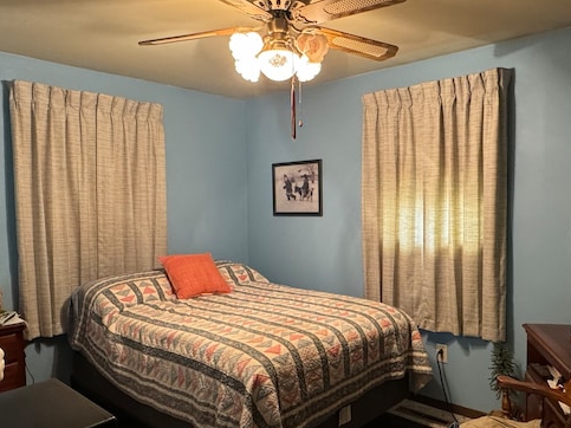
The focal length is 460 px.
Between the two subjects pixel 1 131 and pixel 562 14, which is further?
pixel 1 131

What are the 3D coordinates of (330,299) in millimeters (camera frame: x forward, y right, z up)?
(3070, 304, -577)

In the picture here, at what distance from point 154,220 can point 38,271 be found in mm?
893

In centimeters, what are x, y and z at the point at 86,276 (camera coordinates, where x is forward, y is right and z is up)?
(341, -142, -45)

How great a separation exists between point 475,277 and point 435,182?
675 millimetres

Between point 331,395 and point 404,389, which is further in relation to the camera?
point 404,389

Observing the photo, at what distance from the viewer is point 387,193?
3316 millimetres

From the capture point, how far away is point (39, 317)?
3179mm

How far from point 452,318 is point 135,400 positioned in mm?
2000

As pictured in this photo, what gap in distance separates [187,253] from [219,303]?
3.54 feet

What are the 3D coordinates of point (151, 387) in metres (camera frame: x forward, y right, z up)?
(2.42, -0.69, -0.90)

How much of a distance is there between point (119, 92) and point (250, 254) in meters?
1.82

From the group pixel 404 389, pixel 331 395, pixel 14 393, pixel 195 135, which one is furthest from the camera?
pixel 195 135

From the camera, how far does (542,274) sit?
2.68 meters

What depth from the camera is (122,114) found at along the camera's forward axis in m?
3.59

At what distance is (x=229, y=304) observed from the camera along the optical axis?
307cm

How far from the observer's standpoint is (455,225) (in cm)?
297

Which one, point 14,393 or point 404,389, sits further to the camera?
point 404,389

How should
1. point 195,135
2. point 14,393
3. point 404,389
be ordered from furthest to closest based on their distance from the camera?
point 195,135
point 404,389
point 14,393

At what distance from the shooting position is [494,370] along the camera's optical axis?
276 cm

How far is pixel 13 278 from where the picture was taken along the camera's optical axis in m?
3.17

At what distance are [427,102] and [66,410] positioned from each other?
276cm

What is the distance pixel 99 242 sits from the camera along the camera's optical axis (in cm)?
345
